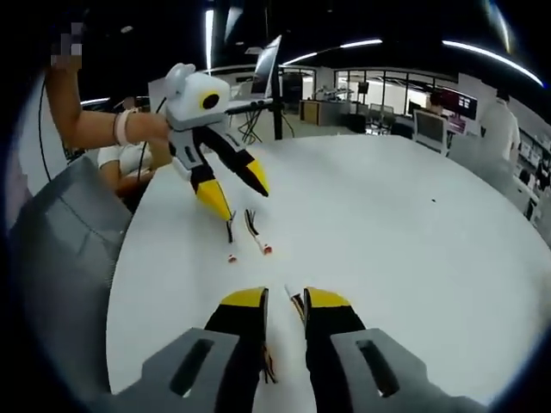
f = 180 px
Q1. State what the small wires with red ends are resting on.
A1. The small wires with red ends are on the white table.

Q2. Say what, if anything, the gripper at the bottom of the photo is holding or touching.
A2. It appears to be holding a thin cable or bundle of wires between its jaws.

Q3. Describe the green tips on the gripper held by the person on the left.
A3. The tips of that gripper are yellow, not green.

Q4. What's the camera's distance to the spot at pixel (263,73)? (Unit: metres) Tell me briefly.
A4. Looks like 0.515 metres.

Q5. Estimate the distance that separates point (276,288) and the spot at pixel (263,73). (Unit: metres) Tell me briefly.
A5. ~0.666 metres

